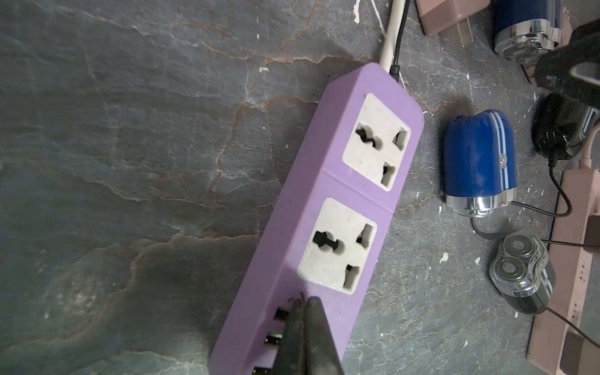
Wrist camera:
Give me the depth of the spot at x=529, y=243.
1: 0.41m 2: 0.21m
2

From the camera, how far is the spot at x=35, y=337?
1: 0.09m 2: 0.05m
1

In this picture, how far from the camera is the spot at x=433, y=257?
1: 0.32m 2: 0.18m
2

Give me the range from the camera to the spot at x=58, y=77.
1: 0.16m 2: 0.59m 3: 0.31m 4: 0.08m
4

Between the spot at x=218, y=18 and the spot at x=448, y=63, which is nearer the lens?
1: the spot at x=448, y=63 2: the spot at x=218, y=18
2

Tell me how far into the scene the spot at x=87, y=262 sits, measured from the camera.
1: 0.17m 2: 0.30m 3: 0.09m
3

